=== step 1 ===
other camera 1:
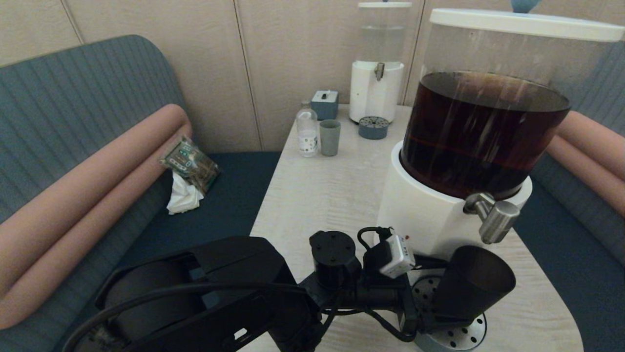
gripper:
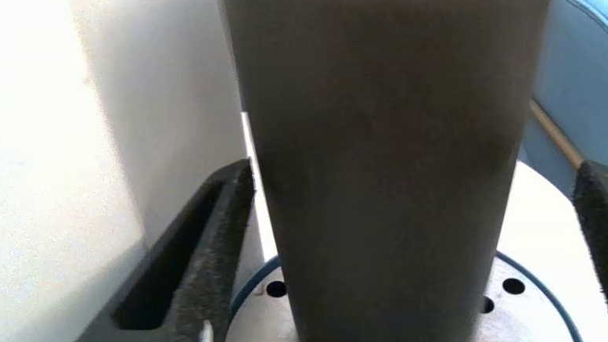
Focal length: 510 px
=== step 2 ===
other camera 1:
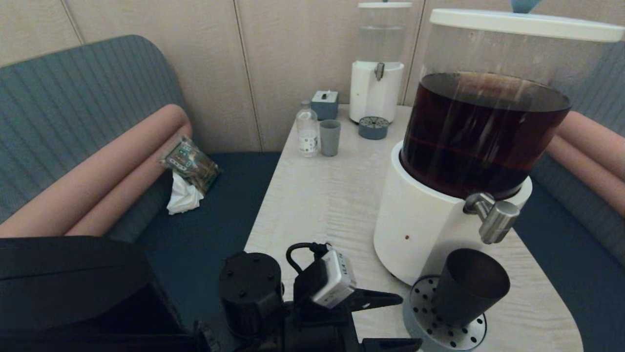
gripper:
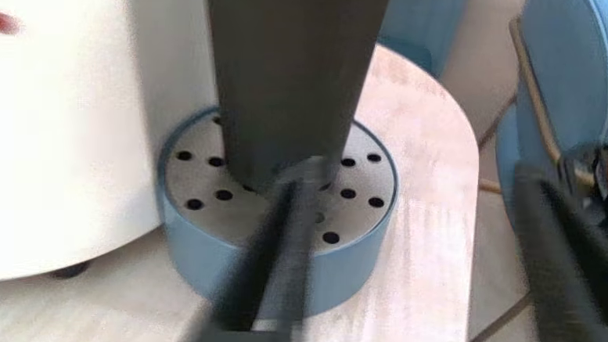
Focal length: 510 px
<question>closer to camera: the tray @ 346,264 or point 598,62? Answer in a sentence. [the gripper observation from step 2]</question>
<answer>The tray @ 346,264 is closer.</answer>
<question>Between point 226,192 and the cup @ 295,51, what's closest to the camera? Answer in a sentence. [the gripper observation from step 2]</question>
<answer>Pretty sure it's the cup @ 295,51.</answer>
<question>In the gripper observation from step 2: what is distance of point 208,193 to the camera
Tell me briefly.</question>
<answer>Roughly 25.1 centimetres from the viewpoint.</answer>
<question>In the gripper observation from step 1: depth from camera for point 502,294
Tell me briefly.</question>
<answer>About 19.1 centimetres from the camera.</answer>
